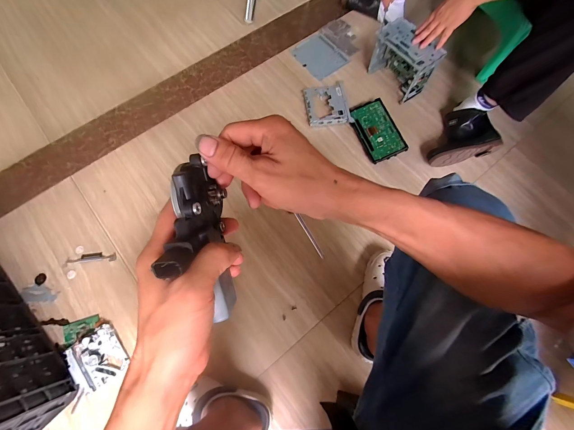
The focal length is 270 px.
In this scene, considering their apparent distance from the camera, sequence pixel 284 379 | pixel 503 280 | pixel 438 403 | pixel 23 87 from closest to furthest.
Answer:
1. pixel 503 280
2. pixel 438 403
3. pixel 284 379
4. pixel 23 87

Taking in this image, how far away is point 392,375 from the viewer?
34.0 centimetres

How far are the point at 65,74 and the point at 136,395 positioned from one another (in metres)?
1.203

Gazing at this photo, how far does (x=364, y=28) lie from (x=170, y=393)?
4.018 ft

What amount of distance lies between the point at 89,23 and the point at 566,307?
5.007 ft

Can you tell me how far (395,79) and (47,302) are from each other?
125.9 centimetres

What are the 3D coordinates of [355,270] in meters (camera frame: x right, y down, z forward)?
(0.192, 0.155, 0.741)

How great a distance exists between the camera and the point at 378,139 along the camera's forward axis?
84.2cm

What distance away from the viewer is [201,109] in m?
0.893

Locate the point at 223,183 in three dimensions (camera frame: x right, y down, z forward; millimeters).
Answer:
(-62, -31, 257)

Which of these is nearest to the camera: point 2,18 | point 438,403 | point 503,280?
point 503,280

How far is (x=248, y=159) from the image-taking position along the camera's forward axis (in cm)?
21.5

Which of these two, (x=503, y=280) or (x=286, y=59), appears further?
(x=286, y=59)

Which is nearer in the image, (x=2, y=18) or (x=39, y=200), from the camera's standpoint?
(x=39, y=200)

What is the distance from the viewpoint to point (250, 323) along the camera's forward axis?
687 mm

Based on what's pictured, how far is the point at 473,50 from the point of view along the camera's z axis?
2.920 feet

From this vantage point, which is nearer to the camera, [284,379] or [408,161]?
[284,379]

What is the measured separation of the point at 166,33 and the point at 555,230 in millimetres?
1463

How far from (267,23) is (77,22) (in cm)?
74.2

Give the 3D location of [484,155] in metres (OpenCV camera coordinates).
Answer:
(0.610, -0.183, 0.820)

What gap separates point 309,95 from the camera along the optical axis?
87.1 cm

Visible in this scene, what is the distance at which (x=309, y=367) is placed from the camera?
669 mm

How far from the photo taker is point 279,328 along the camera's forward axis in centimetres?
69.2
